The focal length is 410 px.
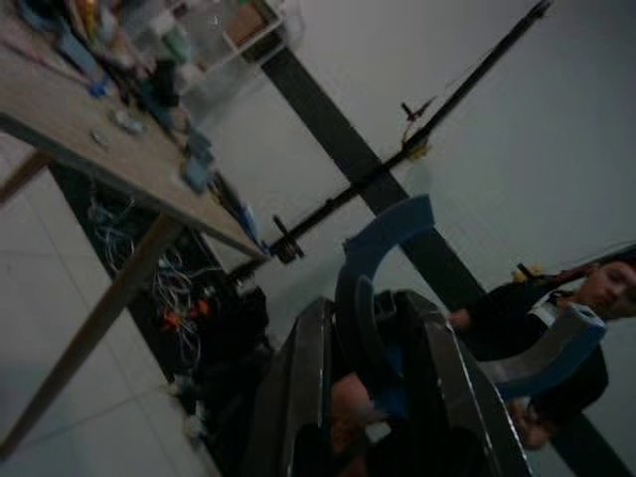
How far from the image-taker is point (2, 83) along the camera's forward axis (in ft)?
1.162

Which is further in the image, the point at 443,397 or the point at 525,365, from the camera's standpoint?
the point at 525,365

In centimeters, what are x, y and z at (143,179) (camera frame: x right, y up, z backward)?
(-22.2, 7.4, -50.3)

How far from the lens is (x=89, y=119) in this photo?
479mm

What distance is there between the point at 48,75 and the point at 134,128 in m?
0.149

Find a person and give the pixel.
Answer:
(586,380)

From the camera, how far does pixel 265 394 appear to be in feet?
0.244

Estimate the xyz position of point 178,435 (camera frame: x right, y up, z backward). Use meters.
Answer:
(-0.387, -0.536, -1.088)

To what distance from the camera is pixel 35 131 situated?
1.149 ft

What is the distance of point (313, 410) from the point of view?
0.068 metres

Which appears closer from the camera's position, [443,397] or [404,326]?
[443,397]

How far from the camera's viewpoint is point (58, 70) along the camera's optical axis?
490 mm

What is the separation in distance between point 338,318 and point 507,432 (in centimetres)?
4.3

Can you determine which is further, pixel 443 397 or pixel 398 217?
pixel 398 217

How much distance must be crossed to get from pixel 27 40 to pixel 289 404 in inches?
23.02

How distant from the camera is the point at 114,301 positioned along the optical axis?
0.707 metres

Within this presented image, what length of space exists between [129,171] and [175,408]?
903 millimetres

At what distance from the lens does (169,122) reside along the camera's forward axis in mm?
771
